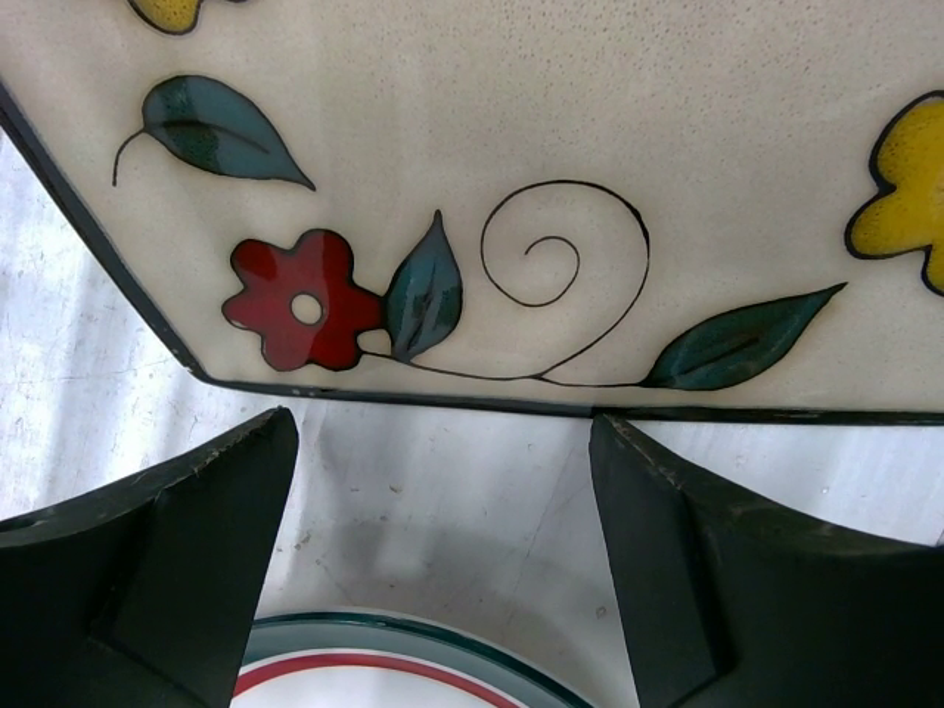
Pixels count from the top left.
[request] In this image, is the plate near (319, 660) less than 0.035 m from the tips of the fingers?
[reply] no
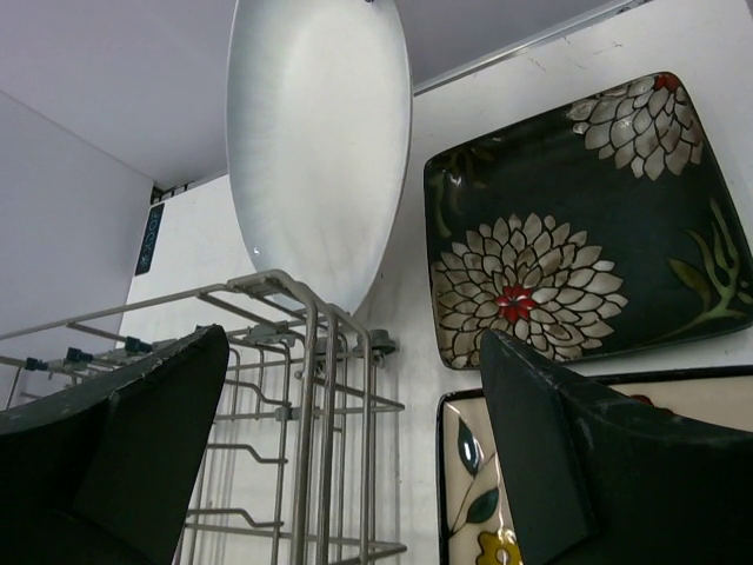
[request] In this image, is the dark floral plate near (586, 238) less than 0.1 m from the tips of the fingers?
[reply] no
